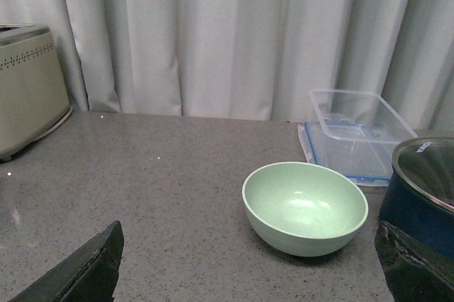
If this photo were mirrored horizontally, on which side of the pot lid would the gripper appear, right or left?
right

Which half of the photo should I crop off to keep the pot lid, right or left?
left

